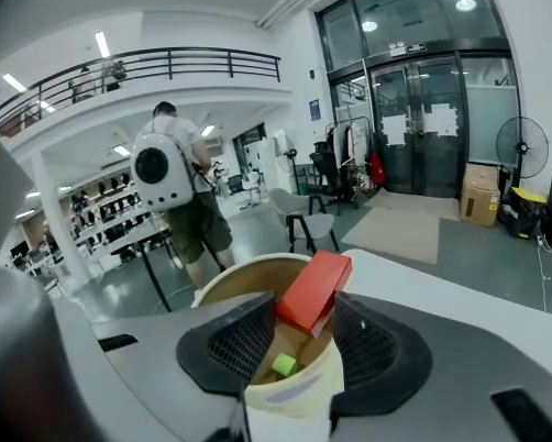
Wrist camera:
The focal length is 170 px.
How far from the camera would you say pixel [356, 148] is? 2.55 metres
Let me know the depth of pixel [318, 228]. 1.33 metres
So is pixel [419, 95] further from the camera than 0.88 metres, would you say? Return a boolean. true
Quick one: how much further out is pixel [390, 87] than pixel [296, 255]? 1.76 metres
